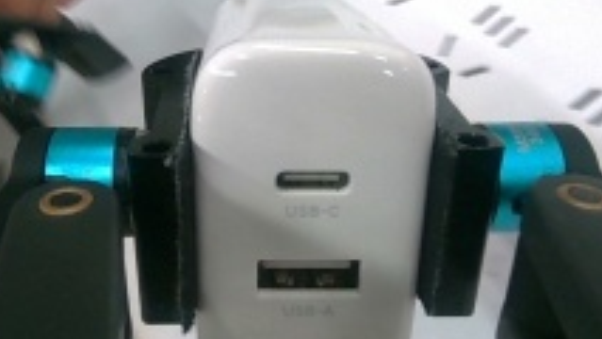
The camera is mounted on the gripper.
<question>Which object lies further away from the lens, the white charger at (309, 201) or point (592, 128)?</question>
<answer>point (592, 128)</answer>
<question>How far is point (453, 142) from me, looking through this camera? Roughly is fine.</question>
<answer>about 9 cm</answer>
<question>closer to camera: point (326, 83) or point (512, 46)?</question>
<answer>point (326, 83)</answer>
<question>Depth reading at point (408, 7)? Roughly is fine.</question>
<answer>about 21 cm</answer>
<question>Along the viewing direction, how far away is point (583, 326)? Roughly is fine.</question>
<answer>about 6 cm</answer>
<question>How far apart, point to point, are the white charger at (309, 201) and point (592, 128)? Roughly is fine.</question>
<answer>about 10 cm</answer>
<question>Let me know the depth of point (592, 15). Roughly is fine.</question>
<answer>about 17 cm</answer>
